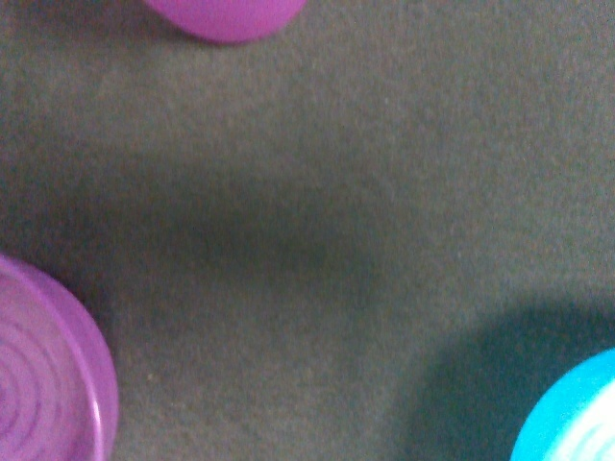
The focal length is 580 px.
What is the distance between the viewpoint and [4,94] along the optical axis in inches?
7.55

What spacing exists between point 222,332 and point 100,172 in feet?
0.215

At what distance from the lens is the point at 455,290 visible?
0.189 m

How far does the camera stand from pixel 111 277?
19.1 centimetres

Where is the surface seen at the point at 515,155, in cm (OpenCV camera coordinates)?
(6.6, -2.5, 18.9)

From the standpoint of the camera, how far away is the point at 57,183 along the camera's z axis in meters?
0.192

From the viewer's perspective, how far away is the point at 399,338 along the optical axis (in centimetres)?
18.9

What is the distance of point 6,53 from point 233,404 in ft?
0.447

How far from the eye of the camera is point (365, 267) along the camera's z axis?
0.190 metres

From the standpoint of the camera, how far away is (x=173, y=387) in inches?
7.52

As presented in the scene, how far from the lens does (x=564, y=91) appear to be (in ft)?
0.619

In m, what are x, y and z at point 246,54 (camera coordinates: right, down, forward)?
(-0.020, -0.058, 0.190)

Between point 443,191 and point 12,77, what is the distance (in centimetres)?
14.5

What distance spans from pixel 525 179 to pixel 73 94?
0.487 ft

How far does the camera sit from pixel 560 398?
6.68 inches

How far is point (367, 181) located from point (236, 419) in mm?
88

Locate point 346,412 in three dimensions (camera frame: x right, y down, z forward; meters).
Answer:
(0.012, 0.059, 0.190)
